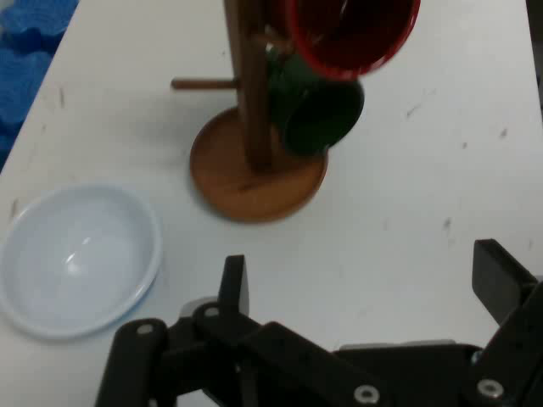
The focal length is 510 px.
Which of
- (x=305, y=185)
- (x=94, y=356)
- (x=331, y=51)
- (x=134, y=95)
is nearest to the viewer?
(x=331, y=51)

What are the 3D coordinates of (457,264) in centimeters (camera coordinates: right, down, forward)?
(18.0, 6.0, 50.1)

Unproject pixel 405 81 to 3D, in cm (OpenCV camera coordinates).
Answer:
(15.8, -14.3, 60.7)

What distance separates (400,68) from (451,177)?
0.517 feet

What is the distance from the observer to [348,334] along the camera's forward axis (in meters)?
0.476

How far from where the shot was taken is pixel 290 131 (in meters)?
0.481

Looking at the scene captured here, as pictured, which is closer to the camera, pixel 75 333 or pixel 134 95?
pixel 75 333

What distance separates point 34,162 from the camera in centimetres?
55.9

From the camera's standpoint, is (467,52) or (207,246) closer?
(207,246)

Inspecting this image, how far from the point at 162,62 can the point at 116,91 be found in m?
0.067

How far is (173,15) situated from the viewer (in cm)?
66.7

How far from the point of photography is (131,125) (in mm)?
581

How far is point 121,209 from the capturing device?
49.0cm

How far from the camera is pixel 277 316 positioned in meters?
0.481

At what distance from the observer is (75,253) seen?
487mm

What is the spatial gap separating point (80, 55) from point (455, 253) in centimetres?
49.3

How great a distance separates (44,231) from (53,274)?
41 millimetres

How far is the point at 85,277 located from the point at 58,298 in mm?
28

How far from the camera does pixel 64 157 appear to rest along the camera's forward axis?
0.562 meters

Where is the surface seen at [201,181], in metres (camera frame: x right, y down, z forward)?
(-0.072, -0.021, 0.526)

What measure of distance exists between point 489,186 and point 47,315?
445 millimetres

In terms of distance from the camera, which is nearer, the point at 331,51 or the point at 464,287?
the point at 331,51

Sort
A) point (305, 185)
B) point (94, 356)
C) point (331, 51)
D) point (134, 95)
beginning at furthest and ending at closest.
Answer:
point (134, 95) > point (305, 185) > point (94, 356) > point (331, 51)
